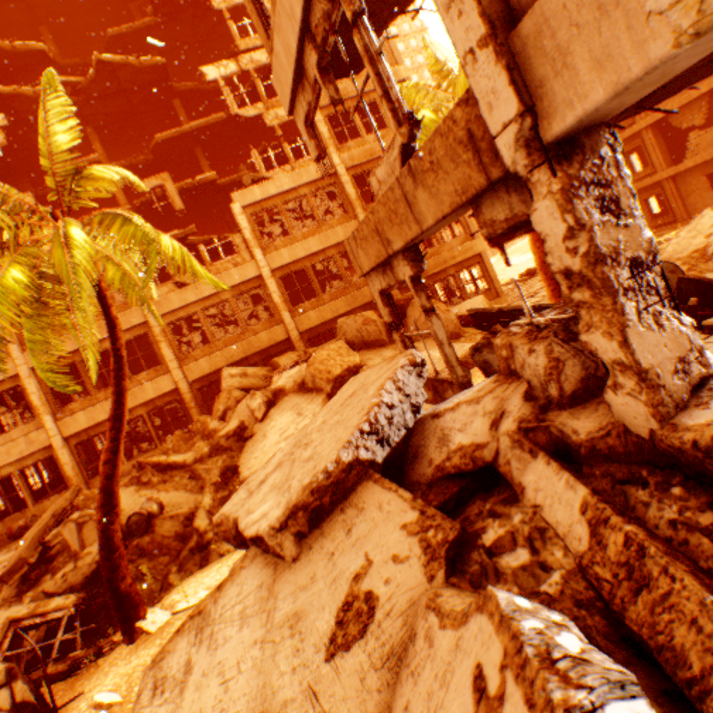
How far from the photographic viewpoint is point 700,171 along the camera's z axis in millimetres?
23695

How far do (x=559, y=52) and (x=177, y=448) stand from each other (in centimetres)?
1480

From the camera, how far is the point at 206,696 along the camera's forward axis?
369 centimetres

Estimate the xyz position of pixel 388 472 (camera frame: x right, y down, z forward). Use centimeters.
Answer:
(35, 123, 499)

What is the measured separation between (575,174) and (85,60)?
30.5 meters

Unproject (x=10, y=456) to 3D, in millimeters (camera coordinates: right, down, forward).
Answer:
(-13173, 3743, 17415)

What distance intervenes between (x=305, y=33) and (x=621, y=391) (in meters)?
5.49

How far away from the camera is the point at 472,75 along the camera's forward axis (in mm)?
2897

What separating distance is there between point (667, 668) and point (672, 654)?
0.23 ft

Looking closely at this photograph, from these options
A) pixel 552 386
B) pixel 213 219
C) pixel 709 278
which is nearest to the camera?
pixel 552 386

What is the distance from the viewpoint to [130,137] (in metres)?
27.0

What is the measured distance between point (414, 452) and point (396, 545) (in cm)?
146

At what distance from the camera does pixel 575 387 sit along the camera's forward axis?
3701mm

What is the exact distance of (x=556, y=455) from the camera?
12.2 feet

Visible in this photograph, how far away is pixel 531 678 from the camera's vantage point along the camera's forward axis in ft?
5.71

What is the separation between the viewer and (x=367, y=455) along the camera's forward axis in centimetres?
477

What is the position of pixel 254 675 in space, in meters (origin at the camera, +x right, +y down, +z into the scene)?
(-0.77, 2.38, 3.59)

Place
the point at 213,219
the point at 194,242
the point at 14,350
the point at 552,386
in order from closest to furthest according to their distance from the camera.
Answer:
the point at 552,386 → the point at 14,350 → the point at 194,242 → the point at 213,219

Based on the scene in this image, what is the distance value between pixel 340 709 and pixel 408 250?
176 inches

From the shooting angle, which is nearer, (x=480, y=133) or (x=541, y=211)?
(x=541, y=211)

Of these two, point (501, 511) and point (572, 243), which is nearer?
point (572, 243)

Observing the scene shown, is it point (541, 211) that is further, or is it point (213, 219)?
point (213, 219)

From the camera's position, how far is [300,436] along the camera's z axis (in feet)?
20.5
